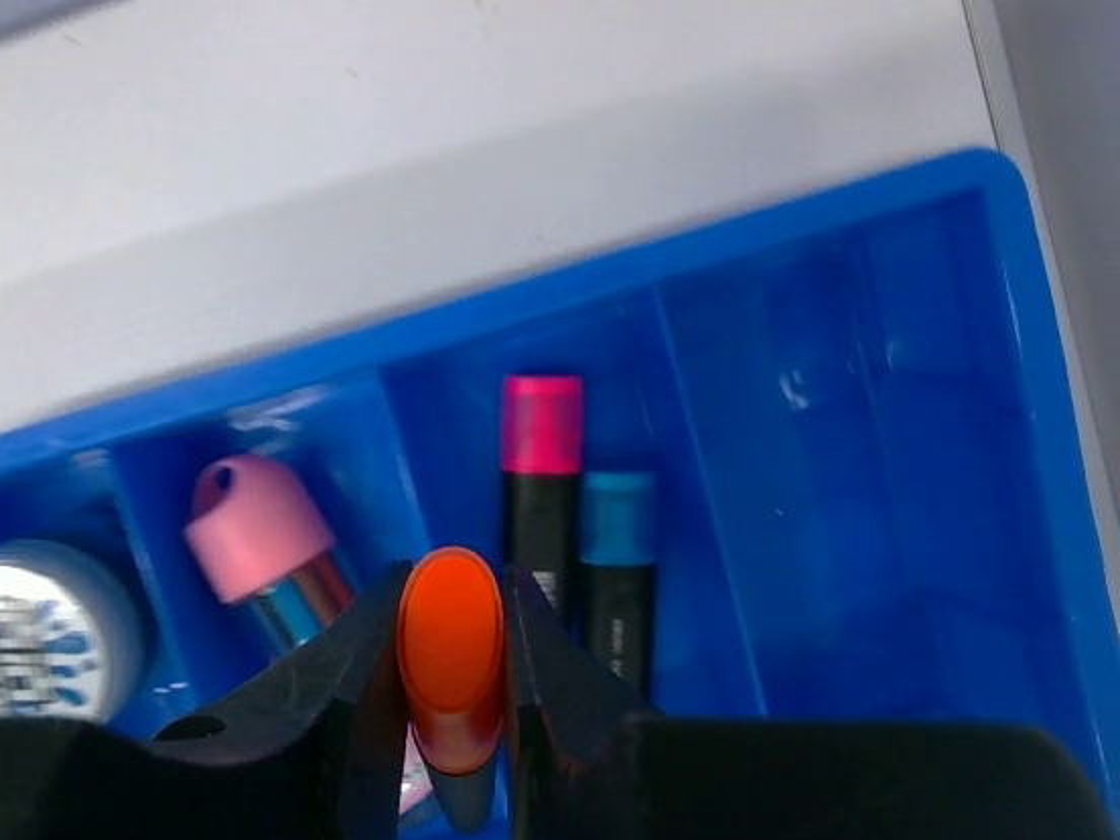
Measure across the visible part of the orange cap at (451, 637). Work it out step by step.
True size ≈ 3.4 cm
Edge pixels: (451, 548), (451, 774)
Size in pixels = 774 − 548 = 226 px
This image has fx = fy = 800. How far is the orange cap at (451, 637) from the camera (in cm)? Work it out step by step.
Distance from the camera = focal length × true size ÷ size in pixels = 800 × 3.4 ÷ 226 = 12.0 cm
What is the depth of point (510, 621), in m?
0.114
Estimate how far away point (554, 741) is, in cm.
7.0
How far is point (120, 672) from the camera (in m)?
0.228
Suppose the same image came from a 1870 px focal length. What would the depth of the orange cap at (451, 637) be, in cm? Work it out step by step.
Distance from the camera = focal length × true size ÷ size in pixels = 1870 × 3.4 ÷ 226 = 28.1 cm
